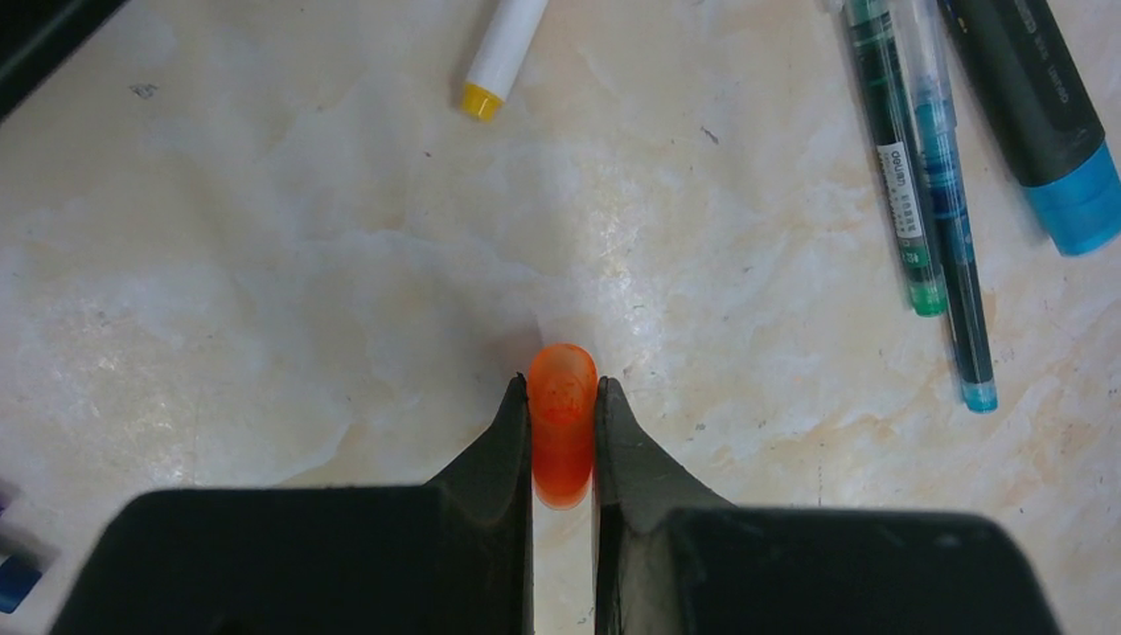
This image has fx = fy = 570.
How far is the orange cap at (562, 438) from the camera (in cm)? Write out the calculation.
Physical size ≈ 3.9 cm
Opposite edges: (562, 343), (562, 509)
Size in pixels = 509 - 343 = 166 px
Distance from the camera = focal length * physical size / size in pixels = 570 * 3.9 / 166 = 13.4 cm
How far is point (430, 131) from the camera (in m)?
0.132
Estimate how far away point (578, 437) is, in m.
0.127
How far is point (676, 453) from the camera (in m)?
0.174
